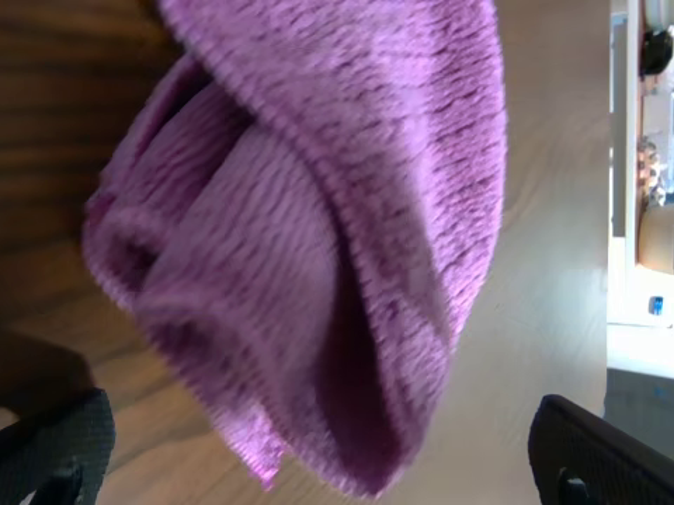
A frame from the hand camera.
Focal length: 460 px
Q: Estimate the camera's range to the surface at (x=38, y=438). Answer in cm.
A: 7.0
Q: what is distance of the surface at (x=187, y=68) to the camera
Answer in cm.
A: 9.2
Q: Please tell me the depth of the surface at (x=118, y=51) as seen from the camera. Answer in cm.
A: 9.7
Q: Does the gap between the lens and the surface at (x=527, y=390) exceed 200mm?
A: Yes
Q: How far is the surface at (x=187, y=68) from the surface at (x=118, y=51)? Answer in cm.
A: 1.9
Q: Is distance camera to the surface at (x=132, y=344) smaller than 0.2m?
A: Yes
